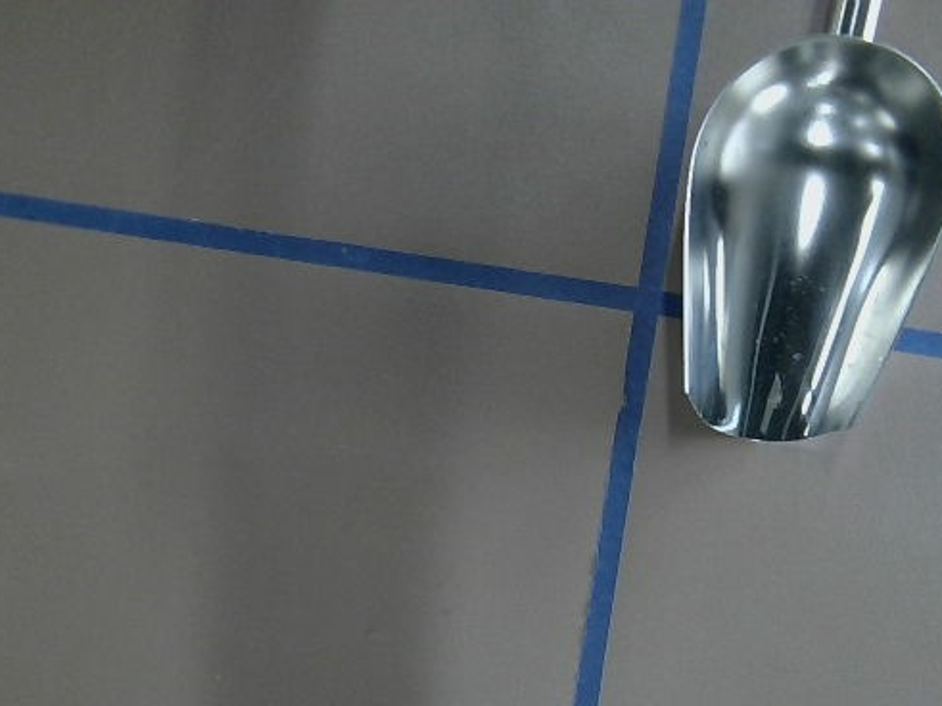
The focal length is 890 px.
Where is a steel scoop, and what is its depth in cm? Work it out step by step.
Location: (825, 158)
Edge pixels: (689, 179), (930, 259)
Size in pixels = √((930 − 689)² + (259 − 179)²) = 254 px
Real size ≈ 9.3 cm
Depth = focal length × real size ÷ size in pixels = 890 × 9.3 ÷ 254 = 32.6 cm
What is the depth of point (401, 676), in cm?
36.4
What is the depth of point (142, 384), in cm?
36.2
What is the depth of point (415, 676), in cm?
36.4
